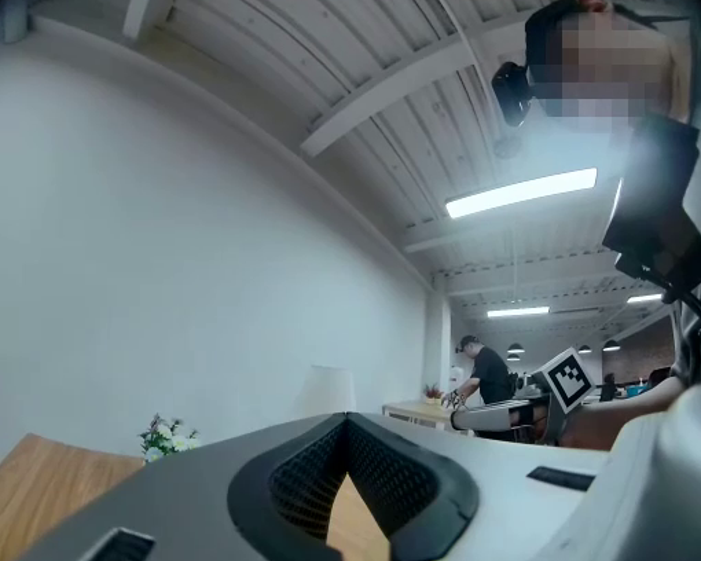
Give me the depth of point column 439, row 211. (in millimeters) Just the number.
2184

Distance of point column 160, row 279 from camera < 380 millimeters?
No.

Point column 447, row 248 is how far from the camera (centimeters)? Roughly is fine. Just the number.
278

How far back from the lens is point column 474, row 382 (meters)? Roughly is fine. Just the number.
1.59

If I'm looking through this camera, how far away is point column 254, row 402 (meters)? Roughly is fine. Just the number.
1.01

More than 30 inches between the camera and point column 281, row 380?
Yes.

